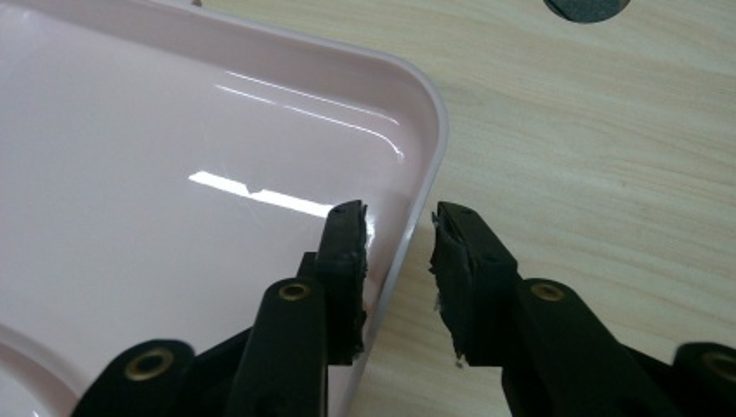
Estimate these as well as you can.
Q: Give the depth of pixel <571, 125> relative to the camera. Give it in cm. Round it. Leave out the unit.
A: 20
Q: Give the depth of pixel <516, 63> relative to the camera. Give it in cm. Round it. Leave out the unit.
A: 21
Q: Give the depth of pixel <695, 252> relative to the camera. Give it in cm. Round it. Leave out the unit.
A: 18
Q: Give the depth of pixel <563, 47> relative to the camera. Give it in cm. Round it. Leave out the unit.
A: 21
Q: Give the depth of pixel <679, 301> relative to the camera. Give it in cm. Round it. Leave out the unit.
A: 18
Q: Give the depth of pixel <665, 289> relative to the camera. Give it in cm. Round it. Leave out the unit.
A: 18
